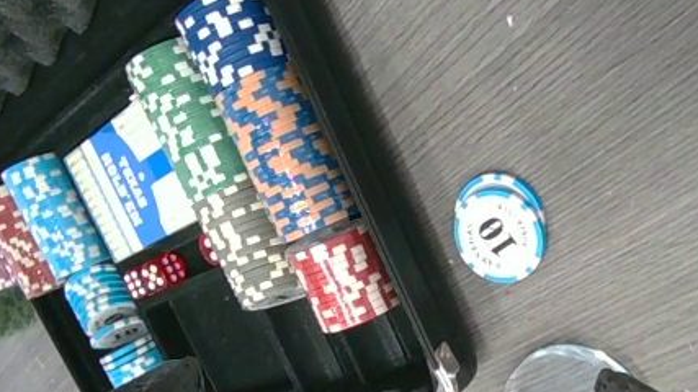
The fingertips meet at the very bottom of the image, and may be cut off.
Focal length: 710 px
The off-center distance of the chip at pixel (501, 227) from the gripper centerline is 0.041 m to the right.
